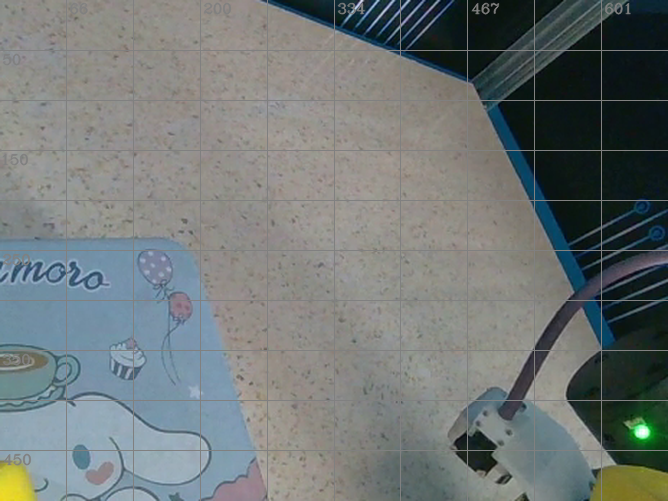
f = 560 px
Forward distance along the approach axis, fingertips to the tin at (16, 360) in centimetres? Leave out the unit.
8.6
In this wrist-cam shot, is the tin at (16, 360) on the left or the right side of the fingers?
left
